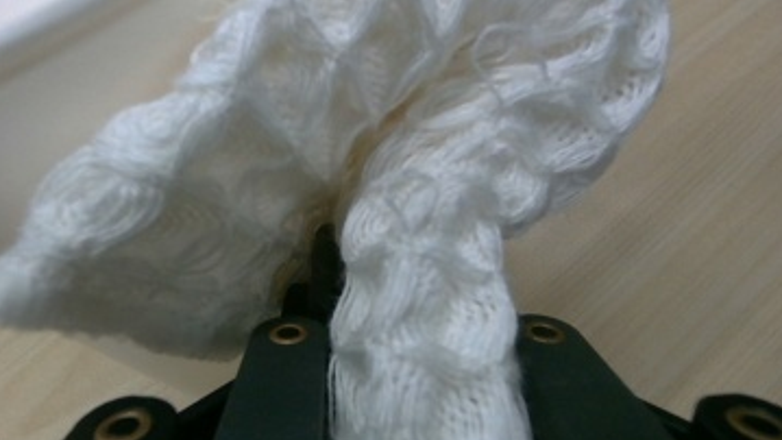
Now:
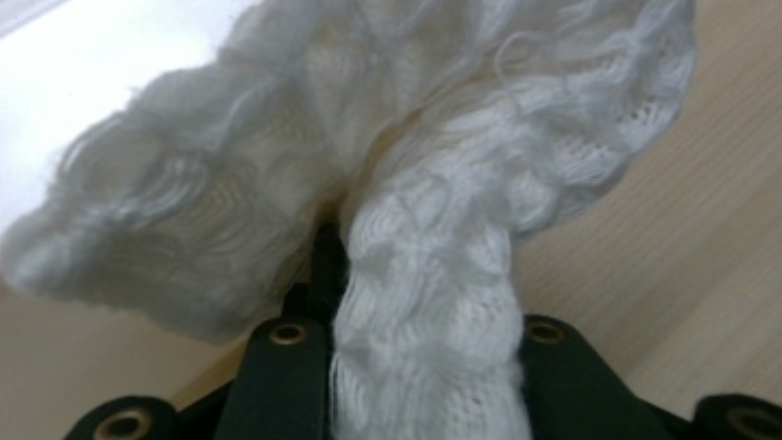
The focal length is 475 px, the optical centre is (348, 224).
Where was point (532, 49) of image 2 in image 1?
moved
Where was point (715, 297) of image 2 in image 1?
[660, 321]
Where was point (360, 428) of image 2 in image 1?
moved
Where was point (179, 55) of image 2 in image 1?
hidden
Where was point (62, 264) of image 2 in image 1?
moved
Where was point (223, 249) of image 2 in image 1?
moved
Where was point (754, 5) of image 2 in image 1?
[692, 86]
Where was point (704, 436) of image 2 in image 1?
on the gripper
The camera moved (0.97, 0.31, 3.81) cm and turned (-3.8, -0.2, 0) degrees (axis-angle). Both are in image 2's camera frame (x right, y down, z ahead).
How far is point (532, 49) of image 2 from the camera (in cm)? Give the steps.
Same point in image 1: it moved, so can't triangulate
Depth by eye ≈ 8.2 cm
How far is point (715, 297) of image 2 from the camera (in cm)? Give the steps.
Same point in image 1: (660, 321)
Lens distortion: small
Without the rotation = (660, 321) rotated by (3.8, 0.2, 0) degrees = (659, 289)
Shift in x = 659 − 715 = -56 px
Pixels from centre = 659 − 348 = 311 px
Depth = (focal length × move right − pixels from centre × move ahead) ÷ shift = (475 × 0.97 − 311 × 3.81) ÷ (-56) = (460.75 − 1184.91) ÷ (-56) = -724.16 ÷ (-56) = 12.9 cm
